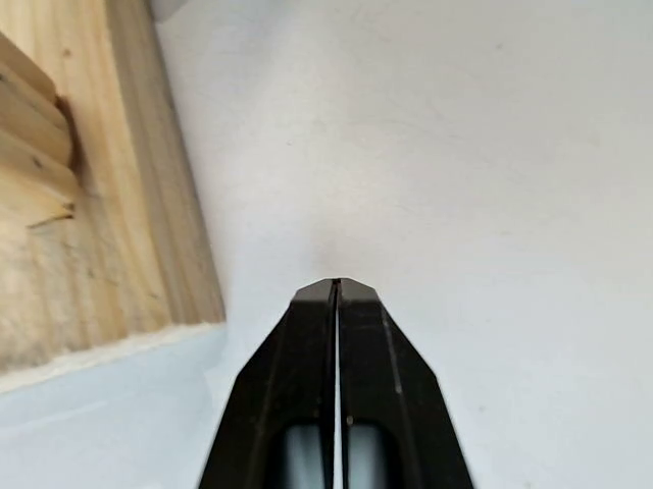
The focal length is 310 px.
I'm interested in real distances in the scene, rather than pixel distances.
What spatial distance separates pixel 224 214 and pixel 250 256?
0.020m

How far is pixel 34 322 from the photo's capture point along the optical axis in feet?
0.312

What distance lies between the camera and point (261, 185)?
12.1 centimetres

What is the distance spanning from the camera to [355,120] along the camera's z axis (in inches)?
4.84

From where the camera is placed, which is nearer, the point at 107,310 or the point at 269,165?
the point at 107,310

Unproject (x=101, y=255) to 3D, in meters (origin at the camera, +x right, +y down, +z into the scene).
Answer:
(-0.071, -0.003, 0.094)

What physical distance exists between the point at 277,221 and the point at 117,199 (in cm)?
5.0

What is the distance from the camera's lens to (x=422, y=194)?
0.381ft

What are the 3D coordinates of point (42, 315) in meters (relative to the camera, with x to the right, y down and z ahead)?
(-0.090, 0.015, 0.095)

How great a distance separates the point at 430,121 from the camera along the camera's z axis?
121 millimetres

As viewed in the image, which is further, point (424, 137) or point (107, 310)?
point (424, 137)

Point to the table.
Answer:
[458, 154]

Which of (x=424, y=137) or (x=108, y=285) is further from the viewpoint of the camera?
(x=424, y=137)

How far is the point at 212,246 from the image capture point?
0.120m

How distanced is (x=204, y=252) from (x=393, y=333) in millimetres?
81

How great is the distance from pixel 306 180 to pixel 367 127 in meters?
0.032

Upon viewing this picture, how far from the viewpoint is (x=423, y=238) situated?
11.3 cm

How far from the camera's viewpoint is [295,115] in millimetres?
126
